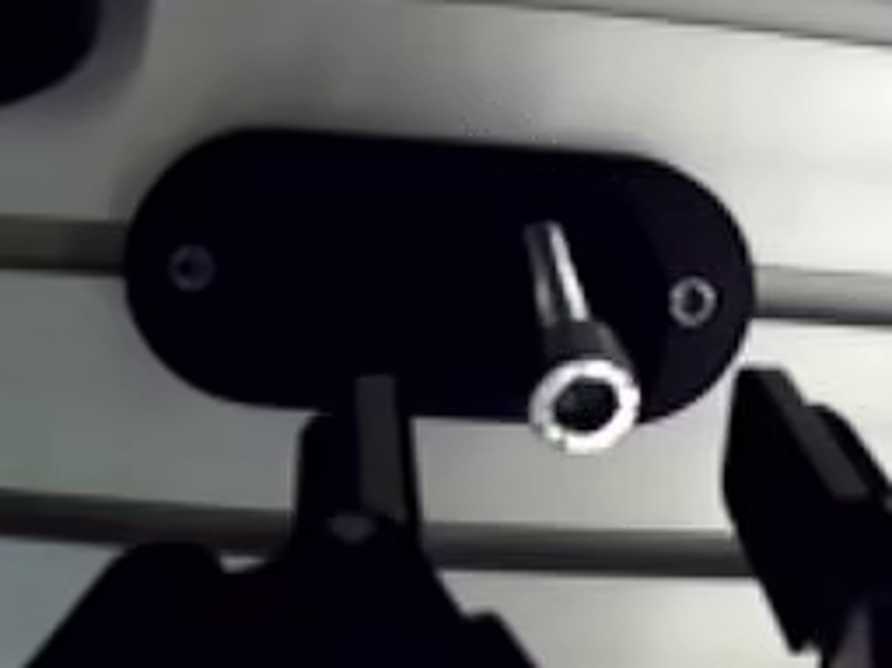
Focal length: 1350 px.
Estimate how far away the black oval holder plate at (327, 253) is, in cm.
22.2
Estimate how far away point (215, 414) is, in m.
0.23
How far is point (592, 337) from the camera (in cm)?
17.9
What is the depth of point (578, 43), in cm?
21.9
